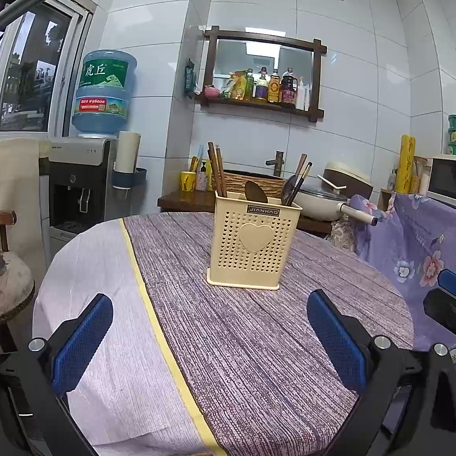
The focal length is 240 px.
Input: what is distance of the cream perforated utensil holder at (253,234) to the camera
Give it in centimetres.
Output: Around 37.8 centimetres.
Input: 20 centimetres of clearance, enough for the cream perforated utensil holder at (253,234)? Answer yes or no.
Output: yes
